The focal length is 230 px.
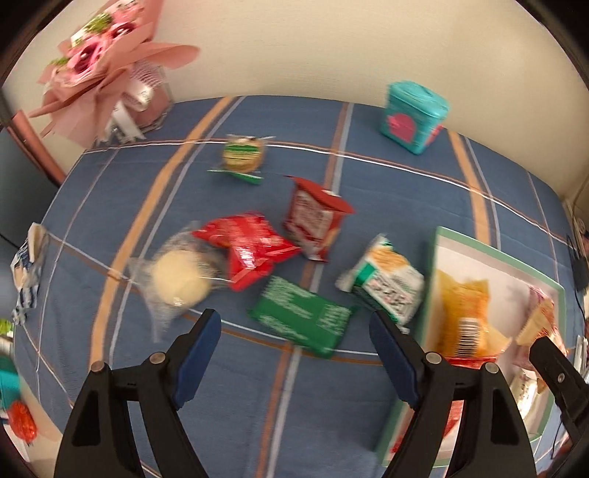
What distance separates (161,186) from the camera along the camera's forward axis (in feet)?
0.873

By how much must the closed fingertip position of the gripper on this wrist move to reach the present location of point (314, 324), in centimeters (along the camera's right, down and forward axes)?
(1.6, 2.0, 3.5)

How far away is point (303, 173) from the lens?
25.6 centimetres

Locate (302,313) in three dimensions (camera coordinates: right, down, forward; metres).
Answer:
(0.007, 0.047, 0.169)

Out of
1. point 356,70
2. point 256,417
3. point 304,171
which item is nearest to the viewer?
point 256,417

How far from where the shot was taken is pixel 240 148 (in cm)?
25.5

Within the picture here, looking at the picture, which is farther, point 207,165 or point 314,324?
point 207,165

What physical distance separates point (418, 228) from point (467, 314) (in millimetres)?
114

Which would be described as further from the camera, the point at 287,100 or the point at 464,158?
the point at 287,100

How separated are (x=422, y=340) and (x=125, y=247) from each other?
1.110ft

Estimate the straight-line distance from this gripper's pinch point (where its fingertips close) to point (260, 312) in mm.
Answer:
50

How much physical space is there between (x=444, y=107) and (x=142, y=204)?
0.434 metres

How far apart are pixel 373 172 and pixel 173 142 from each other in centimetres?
31.7

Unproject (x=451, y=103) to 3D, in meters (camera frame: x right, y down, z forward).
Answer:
(0.301, -0.284, 0.281)

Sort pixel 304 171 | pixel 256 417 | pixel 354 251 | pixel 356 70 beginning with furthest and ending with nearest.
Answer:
pixel 356 70 > pixel 304 171 > pixel 354 251 > pixel 256 417

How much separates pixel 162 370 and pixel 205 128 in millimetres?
368

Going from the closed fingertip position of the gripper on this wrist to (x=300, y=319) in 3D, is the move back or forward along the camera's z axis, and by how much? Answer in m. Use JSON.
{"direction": "forward", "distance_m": 0.037}

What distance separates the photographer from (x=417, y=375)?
0.200ft

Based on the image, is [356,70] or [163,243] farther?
[356,70]

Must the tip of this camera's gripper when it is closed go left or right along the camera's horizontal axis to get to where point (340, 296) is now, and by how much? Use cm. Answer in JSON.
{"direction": "right", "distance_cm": 4.3}

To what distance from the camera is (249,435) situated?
149mm

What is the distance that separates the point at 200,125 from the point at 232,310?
0.313m

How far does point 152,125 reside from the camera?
332 millimetres

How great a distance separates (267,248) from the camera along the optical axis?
0.183 metres

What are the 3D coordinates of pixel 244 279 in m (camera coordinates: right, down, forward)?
(-0.038, 0.021, 0.174)

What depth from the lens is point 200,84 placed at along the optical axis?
367 millimetres

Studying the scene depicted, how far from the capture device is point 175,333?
0.189 metres
